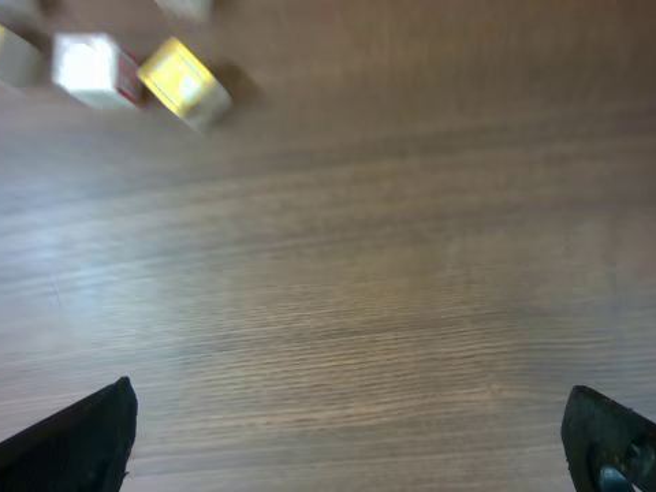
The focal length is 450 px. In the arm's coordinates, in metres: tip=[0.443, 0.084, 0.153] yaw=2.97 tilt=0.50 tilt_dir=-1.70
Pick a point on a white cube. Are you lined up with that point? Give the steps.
White cube: pixel (94, 67)
Going straight down, the gripper lands at: (357, 323)
Error right in the image ≈ -0.147 m
Error up in the image ≈ 0.143 m
Image right, in the arm's axes = (cos(yaw), sin(yaw)) = (cos(2.97), sin(2.97)) = (-0.985, 0.171)
Image up, in the arm's axes = (-sin(yaw), cos(yaw)) = (-0.171, -0.985)
Move = error right × image right + error up × image up = -0.147 × (-0.985, 0.171) + 0.143 × (-0.171, -0.985) = (0.120, -0.166) m
Goal = tip + move = (0.443, 0.084) + (0.120, -0.166) = (0.563, -0.082) m
Distance to move = √(0.120² + (-0.166)²) = 0.205 m
Lined up (within 0.02 m)? 0.205 ≥ 0.02, so no
